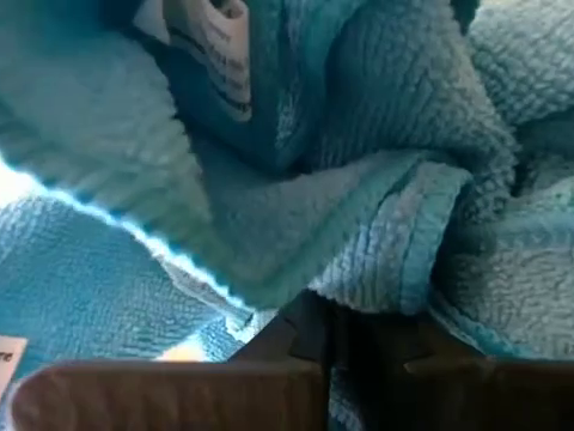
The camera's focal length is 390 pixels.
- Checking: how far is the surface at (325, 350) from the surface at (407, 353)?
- 1.3 centimetres
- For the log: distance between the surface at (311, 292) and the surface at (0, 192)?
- 14.1 centimetres
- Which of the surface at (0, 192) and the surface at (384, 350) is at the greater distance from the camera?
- The surface at (0, 192)
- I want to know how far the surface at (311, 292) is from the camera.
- 8.4 centimetres
